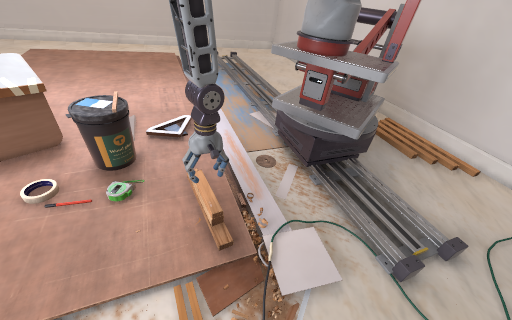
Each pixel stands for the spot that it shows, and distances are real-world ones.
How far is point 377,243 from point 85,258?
0.890 m

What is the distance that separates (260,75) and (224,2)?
4.127ft

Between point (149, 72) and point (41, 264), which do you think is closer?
point (41, 264)

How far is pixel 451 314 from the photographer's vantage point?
0.636 meters

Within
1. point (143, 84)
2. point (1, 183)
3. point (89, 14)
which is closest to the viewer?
point (1, 183)

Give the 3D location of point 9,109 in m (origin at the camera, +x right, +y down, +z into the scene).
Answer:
(-0.902, -0.185, 0.833)

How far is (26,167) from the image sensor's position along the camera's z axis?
87.6cm

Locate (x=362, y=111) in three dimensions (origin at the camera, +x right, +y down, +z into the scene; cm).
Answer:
(47.5, -21.6, 101.5)

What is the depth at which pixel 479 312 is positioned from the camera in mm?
649

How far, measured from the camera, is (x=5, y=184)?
0.800m

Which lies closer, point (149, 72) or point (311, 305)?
point (311, 305)

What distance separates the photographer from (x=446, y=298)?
670mm

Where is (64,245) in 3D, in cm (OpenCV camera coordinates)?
(-54.7, 24.4, 65.0)

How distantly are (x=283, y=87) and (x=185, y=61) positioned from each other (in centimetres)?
159.4

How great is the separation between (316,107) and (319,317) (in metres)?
0.661

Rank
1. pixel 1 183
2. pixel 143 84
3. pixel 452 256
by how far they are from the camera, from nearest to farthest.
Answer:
pixel 452 256
pixel 1 183
pixel 143 84

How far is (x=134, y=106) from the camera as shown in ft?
4.497

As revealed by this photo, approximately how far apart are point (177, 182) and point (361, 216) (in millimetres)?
712

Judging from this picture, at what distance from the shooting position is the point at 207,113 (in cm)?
55.5

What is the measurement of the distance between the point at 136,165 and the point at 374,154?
120.7 cm

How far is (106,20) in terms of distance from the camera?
2.438m

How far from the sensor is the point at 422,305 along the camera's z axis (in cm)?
64.7

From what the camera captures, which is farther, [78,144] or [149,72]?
[149,72]
